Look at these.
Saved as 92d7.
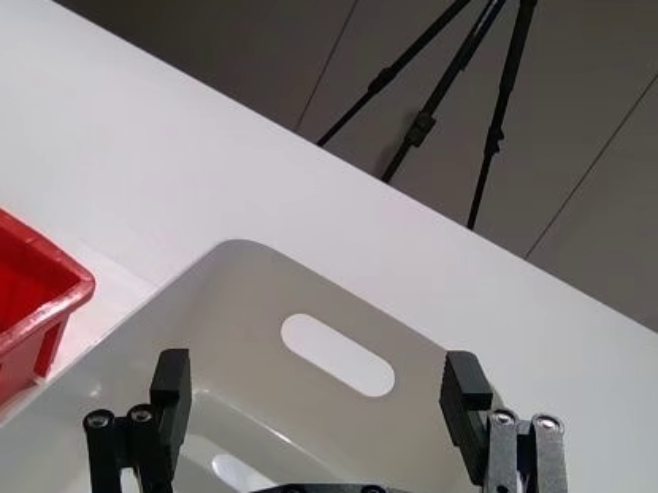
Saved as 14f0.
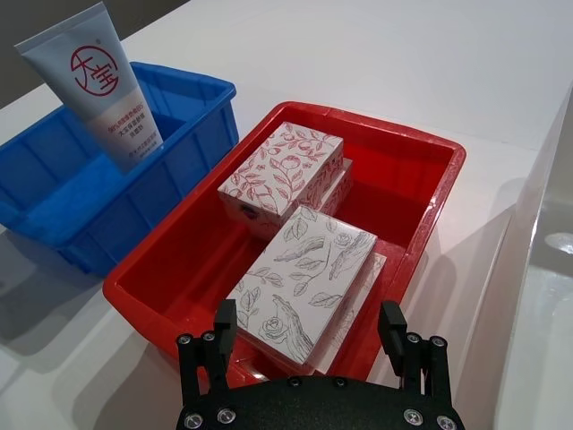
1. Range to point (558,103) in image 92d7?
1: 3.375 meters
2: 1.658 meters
2
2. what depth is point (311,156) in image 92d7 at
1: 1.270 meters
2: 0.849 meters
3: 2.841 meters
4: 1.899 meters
2
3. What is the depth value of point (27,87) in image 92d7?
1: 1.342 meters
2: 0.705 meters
2
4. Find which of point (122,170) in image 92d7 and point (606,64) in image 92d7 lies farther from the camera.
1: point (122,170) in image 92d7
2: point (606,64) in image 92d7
2
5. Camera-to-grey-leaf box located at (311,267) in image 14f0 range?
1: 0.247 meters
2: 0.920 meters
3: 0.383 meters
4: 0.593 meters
1
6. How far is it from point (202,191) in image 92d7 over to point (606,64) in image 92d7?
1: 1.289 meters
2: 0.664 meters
1
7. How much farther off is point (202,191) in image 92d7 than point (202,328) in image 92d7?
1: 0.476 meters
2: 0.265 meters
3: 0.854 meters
2
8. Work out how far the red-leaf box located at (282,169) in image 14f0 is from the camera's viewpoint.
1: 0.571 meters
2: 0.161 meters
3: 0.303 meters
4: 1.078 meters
3
